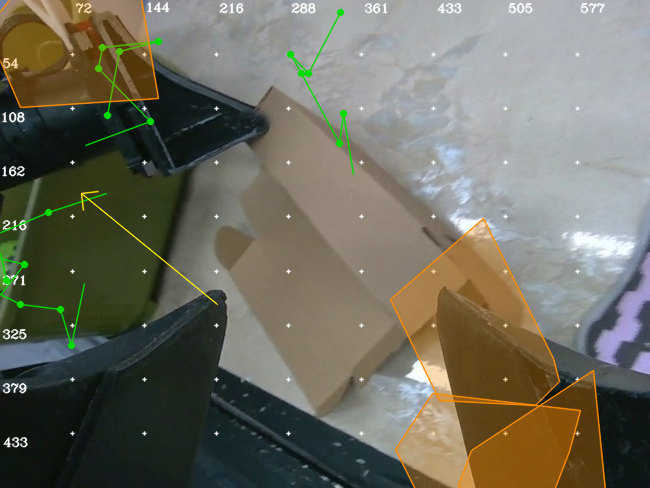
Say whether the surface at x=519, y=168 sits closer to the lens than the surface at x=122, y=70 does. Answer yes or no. no
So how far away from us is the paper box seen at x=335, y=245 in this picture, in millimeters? 251 millimetres
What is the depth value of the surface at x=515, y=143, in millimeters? 286 millimetres
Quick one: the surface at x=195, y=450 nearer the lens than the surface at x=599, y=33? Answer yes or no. yes
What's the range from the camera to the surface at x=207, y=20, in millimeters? 540 millimetres
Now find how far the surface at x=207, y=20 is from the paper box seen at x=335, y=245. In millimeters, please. 458 millimetres
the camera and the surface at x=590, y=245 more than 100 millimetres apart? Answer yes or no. yes
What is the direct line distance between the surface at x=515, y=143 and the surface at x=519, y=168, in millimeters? 19 millimetres
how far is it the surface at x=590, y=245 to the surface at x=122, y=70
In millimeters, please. 308 millimetres
